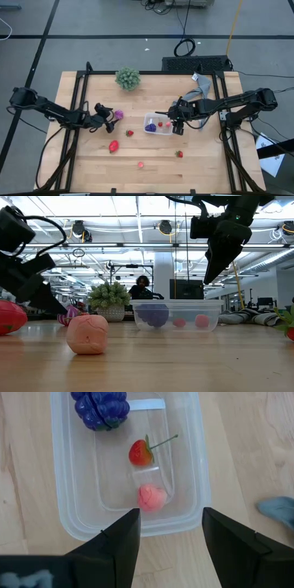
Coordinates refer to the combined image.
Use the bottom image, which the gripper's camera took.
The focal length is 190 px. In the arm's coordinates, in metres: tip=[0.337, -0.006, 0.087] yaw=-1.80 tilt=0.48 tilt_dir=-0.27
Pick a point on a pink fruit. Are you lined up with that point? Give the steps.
Pink fruit: pixel (152, 497)
Spot straight below the gripper: (160, 511)
Offset right in the picture ≈ -0.009 m
Offset up in the picture ≈ 0.013 m
Picture right, in the arm's axes = (cos(yaw), sin(yaw)) = (cos(-1.80), sin(-1.80)) = (-0.227, -0.974)
Picture up, in the arm's axes = (-sin(yaw), cos(yaw)) = (0.974, -0.227)
Move = offset right × picture right + offset up × picture up = -0.009 × (-0.227, -0.974) + 0.013 × (0.974, -0.227) = (0.015, 0.006) m
Goal = tip + move = (0.337, -0.006) + (0.015, 0.006) = (0.352, 0.000) m
Distance to move = √(0.015² + 0.006²) = 0.016 m
Lined up (within 0.02 m)? 0.016 < 0.02, so yes
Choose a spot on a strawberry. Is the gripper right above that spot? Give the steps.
Strawberry: pixel (139, 452)
Spot straight below the gripper: (160, 511)
Offset right in the picture ≈ -0.022 m
Offset up in the picture ≈ 0.058 m
Picture right, in the arm's axes = (cos(yaw), sin(yaw)) = (cos(-1.80), sin(-1.80)) = (-0.227, -0.974)
Picture up, in the arm's axes = (-sin(yaw), cos(yaw)) = (0.974, -0.227)
Move = offset right × picture right + offset up × picture up = -0.022 × (-0.227, -0.974) + 0.058 × (0.974, -0.227) = (0.061, 0.008) m
Goal = tip + move = (0.337, -0.006) + (0.061, 0.008) = (0.398, 0.002) m
Distance to move = √(0.061² + 0.008²) = 0.062 m
Lined up (within 0.02 m)? 0.062 ≥ 0.02, so no
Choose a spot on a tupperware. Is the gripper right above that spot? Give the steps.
Tupperware: pixel (75, 523)
Spot straight below the gripper: (160, 511)
Offset right in the picture ≈ -0.088 m
Offset up in the picture ≈ -0.012 m
Picture right, in the arm's axes = (cos(yaw), sin(yaw)) = (cos(-1.80), sin(-1.80)) = (-0.227, -0.974)
Picture up, in the arm's axes = (-sin(yaw), cos(yaw)) = (0.974, -0.227)
Move = offset right × picture right + offset up × picture up = -0.088 × (-0.227, -0.974) + (-0.012) × (0.974, -0.227) = (0.008, 0.088) m
Goal = tip + move = (0.337, -0.006) + (0.008, 0.088) = (0.345, 0.082) m
Distance to move = √(0.008² + 0.088²) = 0.088 m
Lined up (within 0.02 m)? 0.088 ≥ 0.02, so no
